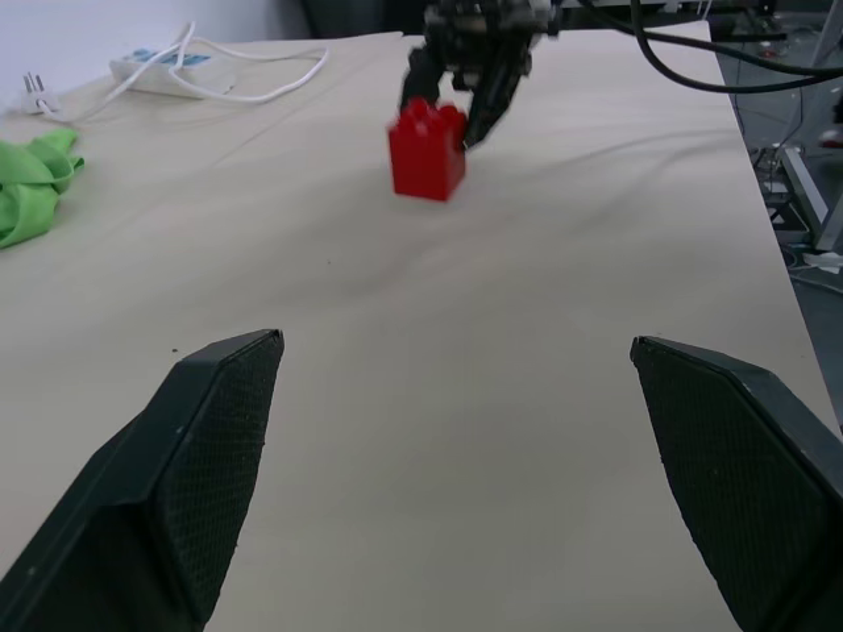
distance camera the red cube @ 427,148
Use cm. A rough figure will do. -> 33cm, roughly.
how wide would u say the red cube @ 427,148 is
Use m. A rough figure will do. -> That'd be about 0.05m.
